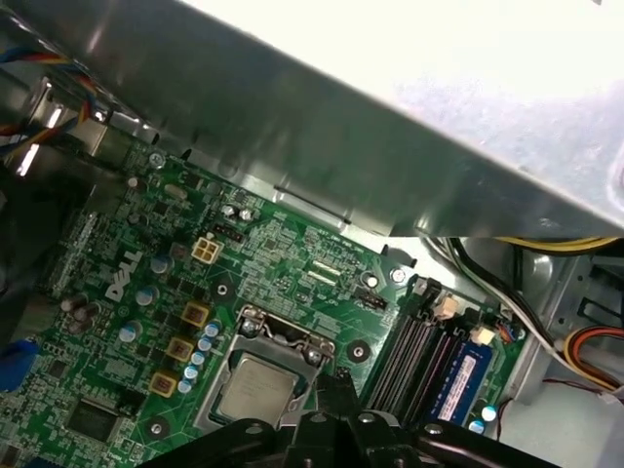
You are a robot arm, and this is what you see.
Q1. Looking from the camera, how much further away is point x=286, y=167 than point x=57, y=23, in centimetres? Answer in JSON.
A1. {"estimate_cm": 4.7}

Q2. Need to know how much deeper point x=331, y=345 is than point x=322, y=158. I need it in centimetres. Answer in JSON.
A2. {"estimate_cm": 9.3}

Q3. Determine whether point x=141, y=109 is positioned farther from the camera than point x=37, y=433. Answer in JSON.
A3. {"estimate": false}

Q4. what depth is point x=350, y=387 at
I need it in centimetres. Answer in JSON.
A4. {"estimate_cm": 13.6}

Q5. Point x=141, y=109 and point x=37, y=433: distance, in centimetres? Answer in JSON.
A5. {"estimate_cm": 16.2}

